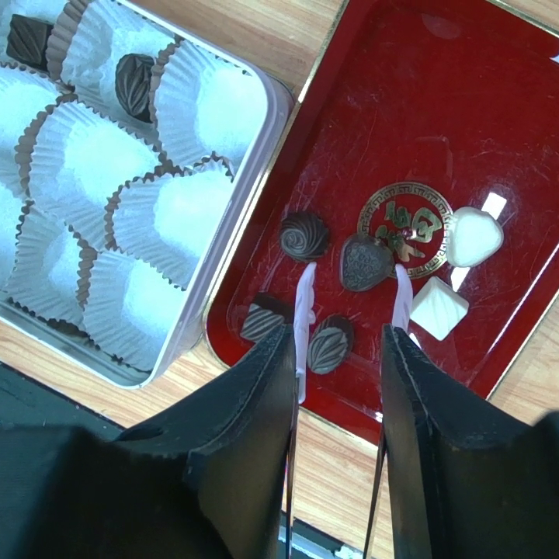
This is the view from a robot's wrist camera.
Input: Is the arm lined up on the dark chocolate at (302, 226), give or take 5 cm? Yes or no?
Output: No
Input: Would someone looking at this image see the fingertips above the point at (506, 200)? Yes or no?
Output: No
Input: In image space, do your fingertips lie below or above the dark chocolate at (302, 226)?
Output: Below
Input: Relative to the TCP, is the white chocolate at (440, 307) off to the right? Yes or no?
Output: Yes
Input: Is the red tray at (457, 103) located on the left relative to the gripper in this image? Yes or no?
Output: No
